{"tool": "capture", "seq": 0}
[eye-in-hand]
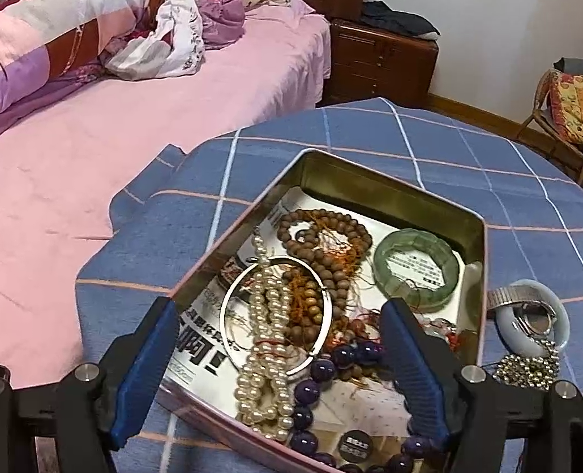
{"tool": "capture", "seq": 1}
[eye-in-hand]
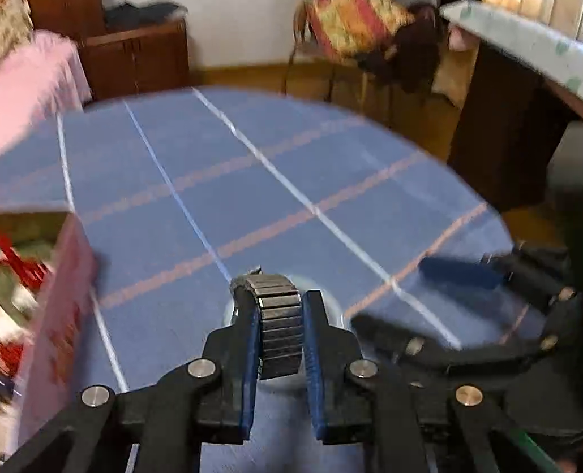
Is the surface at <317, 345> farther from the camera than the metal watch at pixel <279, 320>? No
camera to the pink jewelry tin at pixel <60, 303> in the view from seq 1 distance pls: 16.6 cm
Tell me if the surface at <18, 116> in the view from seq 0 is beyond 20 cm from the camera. Yes
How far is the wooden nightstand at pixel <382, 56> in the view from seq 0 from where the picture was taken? 146.9 cm
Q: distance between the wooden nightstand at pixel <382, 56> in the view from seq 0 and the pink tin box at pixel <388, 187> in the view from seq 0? 151.2 cm
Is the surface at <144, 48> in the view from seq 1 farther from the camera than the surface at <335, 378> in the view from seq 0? Yes
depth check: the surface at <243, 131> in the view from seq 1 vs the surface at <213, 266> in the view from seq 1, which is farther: The surface at <243, 131> in the view from seq 1
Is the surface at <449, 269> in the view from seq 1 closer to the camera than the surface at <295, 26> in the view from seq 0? Yes
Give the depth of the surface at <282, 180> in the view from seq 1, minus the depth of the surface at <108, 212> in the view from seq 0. -9.9 cm
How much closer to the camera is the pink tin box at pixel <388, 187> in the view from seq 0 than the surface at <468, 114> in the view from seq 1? 90.5 cm
